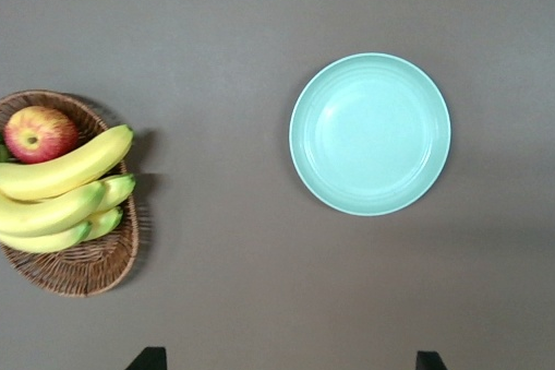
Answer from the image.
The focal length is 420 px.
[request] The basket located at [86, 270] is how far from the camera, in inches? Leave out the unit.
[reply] 23.7
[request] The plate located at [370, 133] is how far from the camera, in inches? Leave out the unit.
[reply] 21.4
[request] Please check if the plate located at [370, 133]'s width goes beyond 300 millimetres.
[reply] No.
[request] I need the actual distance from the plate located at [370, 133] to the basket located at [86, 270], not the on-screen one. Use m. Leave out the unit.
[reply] 0.443
